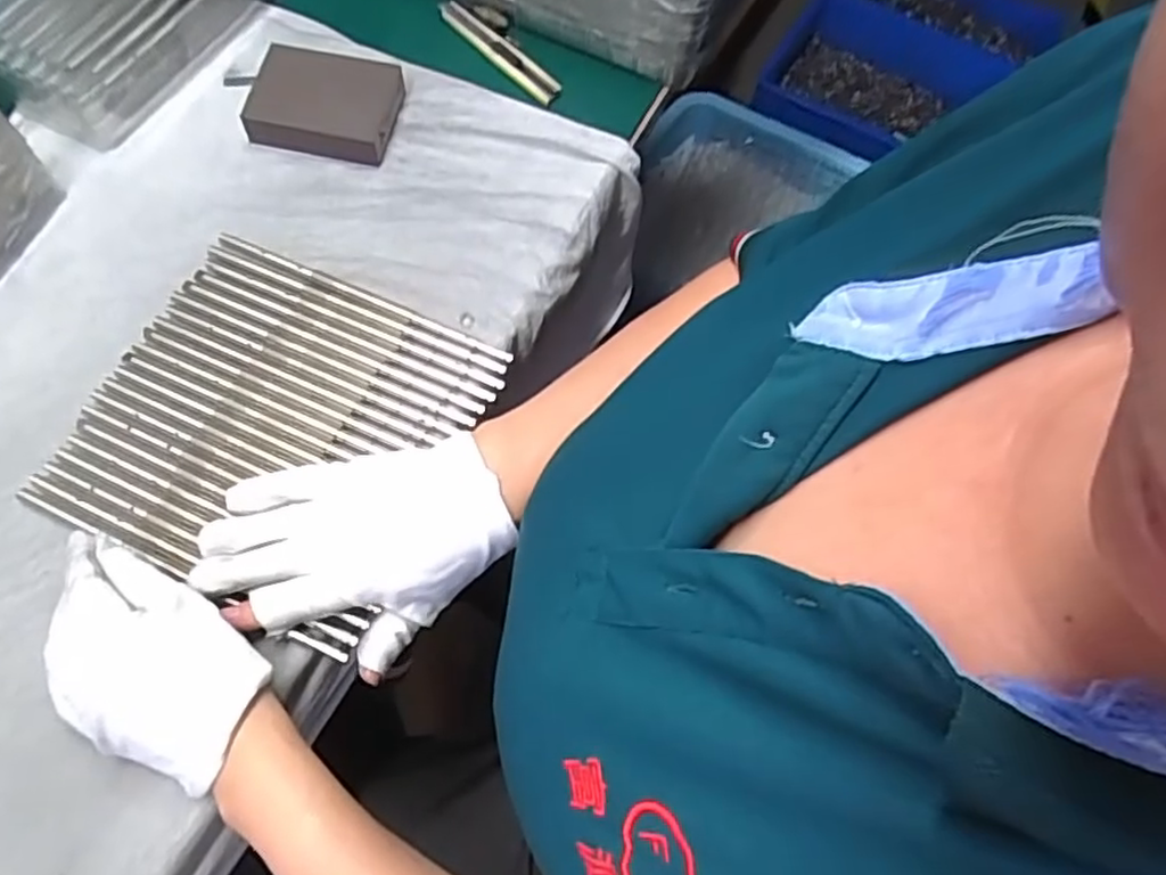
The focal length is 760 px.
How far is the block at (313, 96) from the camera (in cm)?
54.3
